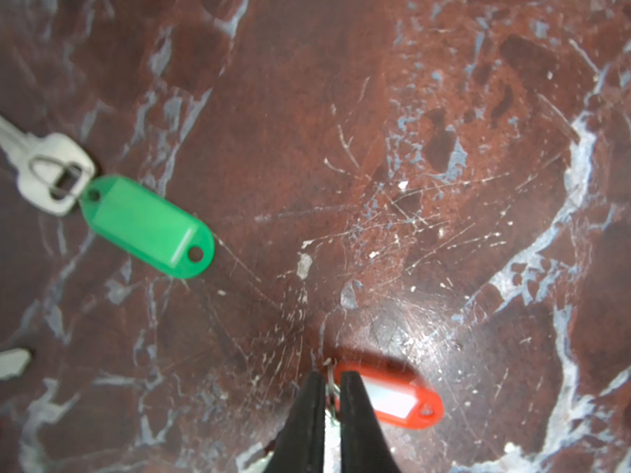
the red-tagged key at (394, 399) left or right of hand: Right.
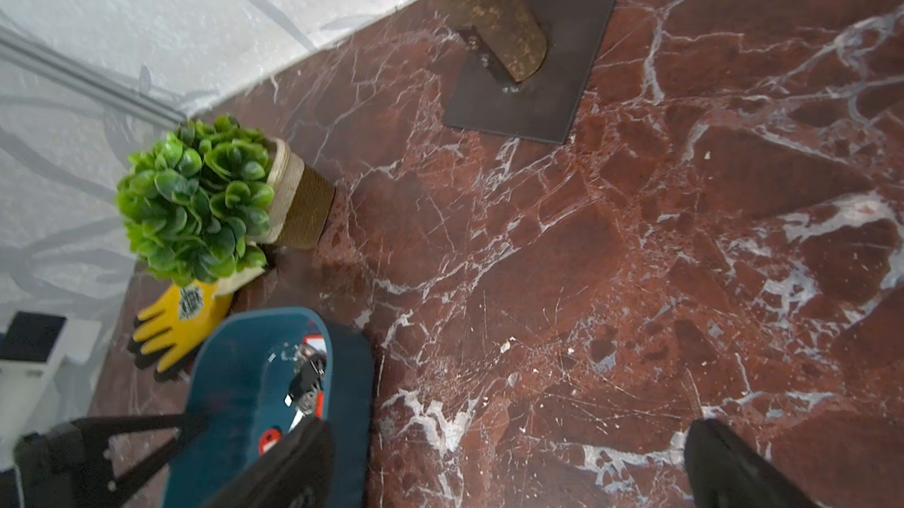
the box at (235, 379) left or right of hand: Left.
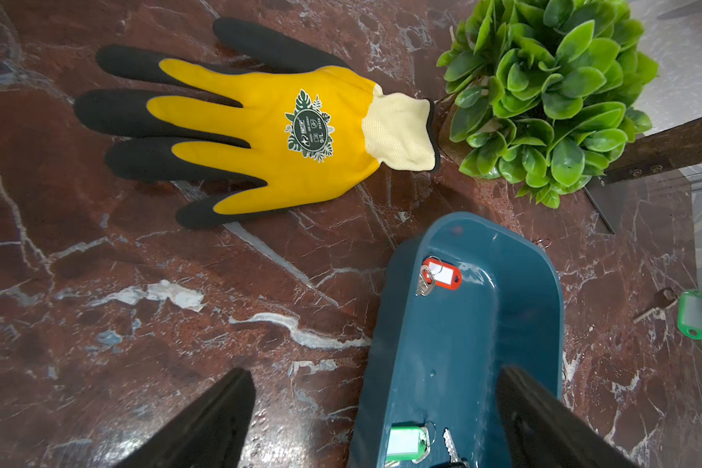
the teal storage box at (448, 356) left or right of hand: Right.
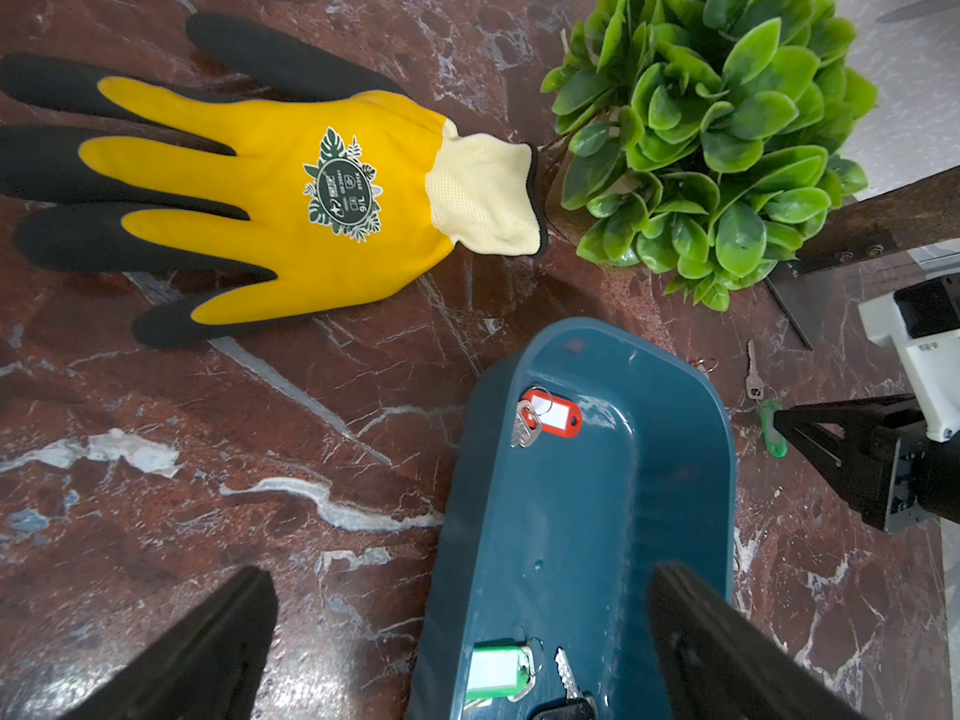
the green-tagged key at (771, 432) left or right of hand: Right.
